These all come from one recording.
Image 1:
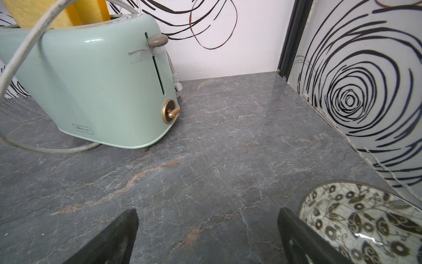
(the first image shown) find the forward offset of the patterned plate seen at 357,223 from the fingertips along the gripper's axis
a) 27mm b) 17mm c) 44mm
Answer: a
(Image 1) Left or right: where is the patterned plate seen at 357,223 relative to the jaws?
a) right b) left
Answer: a
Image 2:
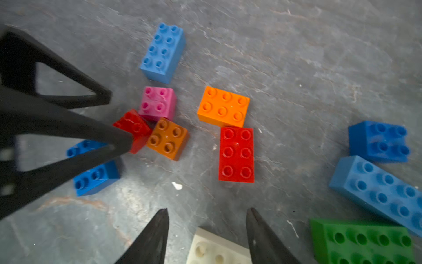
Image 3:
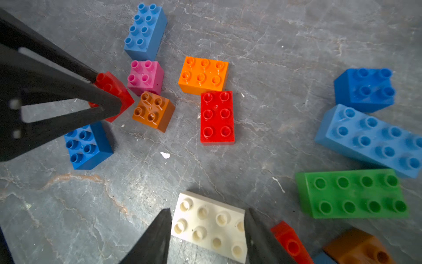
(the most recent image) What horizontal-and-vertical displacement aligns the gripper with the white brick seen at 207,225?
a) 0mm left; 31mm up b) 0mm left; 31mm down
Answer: b
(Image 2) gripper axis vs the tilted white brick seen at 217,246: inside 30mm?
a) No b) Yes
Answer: a
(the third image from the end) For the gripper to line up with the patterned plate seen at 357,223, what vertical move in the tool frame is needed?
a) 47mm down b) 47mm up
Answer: a
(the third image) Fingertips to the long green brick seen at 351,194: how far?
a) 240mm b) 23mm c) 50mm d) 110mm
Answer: d
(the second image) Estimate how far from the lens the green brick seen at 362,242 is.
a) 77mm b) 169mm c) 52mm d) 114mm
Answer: d
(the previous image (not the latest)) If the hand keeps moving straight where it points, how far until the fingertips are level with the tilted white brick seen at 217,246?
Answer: 7mm
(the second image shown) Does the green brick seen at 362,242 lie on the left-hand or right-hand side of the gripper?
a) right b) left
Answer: a
